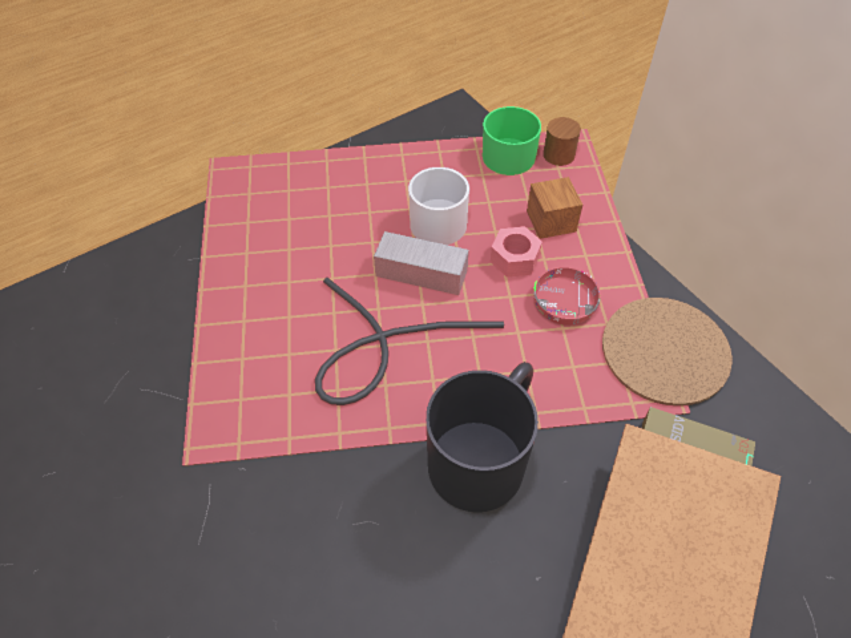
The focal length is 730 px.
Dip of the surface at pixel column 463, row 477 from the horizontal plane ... 89 deg
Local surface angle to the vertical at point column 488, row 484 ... 1 deg
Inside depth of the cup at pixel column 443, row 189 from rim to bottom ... 4 cm
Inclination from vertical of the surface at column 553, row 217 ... 1 deg
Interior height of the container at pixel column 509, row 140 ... 4 cm
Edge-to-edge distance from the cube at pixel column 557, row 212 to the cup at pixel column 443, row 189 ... 6 cm
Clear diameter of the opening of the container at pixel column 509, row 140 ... 5 cm
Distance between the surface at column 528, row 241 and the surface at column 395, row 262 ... 12 cm
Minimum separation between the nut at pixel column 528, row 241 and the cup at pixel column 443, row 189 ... 3 cm
